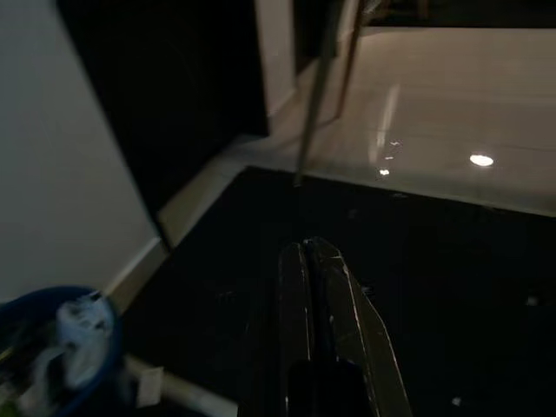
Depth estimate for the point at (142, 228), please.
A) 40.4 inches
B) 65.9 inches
A
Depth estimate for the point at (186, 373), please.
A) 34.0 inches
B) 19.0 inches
A
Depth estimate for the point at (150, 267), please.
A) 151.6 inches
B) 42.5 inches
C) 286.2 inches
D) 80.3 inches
B
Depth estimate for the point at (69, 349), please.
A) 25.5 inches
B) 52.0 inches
A
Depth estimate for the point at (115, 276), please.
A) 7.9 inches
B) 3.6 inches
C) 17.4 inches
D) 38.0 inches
D
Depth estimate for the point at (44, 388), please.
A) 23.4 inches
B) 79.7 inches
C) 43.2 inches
A
